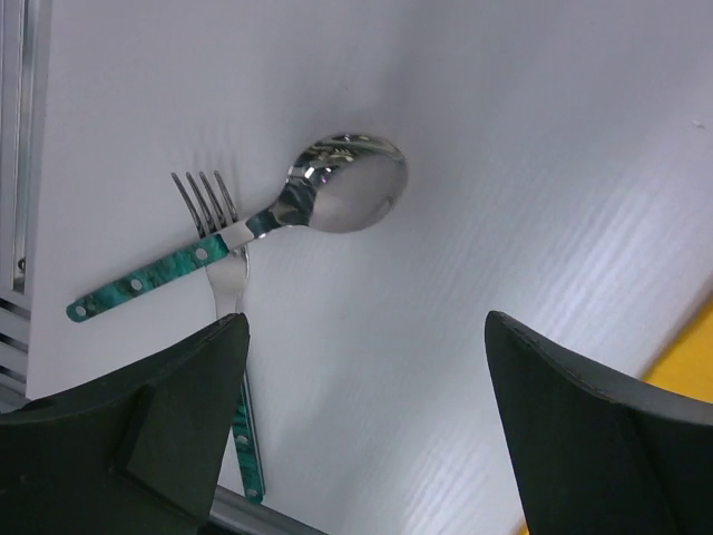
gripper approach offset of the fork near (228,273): 63 millimeters
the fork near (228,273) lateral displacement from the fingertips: 72 millimeters to the left
